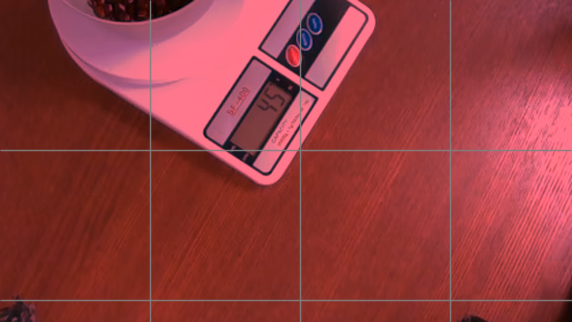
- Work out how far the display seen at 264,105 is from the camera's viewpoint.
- about 0.315 metres
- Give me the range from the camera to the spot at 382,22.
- about 0.353 metres
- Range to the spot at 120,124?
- about 0.325 metres
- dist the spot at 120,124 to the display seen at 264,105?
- about 0.109 metres
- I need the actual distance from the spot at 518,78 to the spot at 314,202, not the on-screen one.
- about 0.182 metres
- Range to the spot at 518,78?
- about 0.351 metres
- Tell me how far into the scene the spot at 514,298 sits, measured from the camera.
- about 0.322 metres
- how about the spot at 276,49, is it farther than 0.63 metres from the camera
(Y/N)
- N
